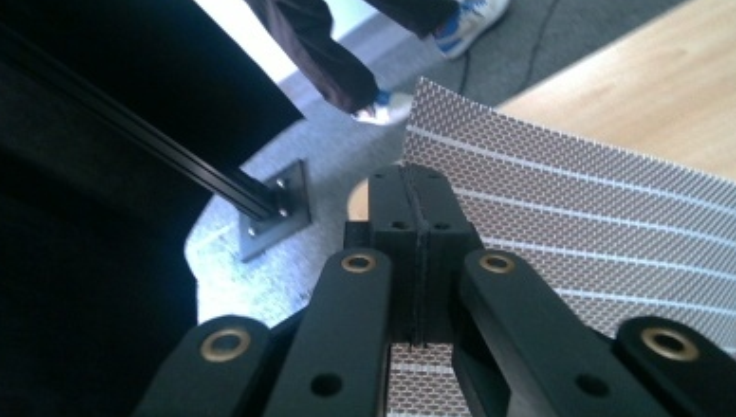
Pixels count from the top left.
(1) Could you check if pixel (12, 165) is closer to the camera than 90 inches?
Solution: yes
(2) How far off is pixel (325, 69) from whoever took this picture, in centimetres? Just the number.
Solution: 116.8
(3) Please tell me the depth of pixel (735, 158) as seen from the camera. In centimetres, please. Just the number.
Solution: 24.3
